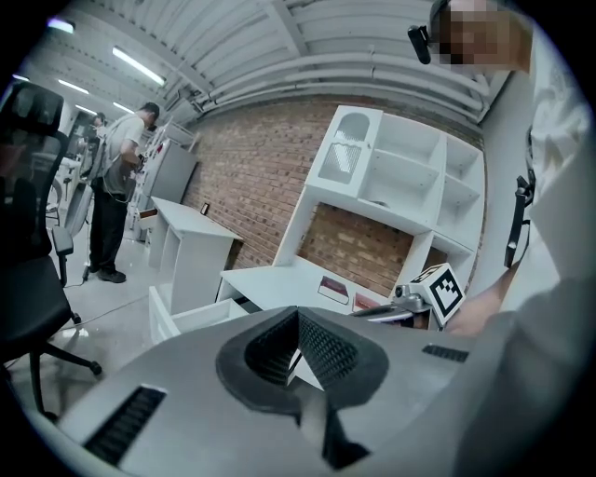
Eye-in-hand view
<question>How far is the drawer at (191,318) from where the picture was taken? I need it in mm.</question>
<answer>around 364mm</answer>
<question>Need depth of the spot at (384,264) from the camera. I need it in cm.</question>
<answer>around 85.2cm</answer>
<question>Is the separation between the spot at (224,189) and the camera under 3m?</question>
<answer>yes</answer>
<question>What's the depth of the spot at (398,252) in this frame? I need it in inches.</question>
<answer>around 32.4in</answer>
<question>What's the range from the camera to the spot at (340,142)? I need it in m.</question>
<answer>around 0.723m</answer>
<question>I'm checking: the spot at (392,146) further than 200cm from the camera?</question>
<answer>no</answer>
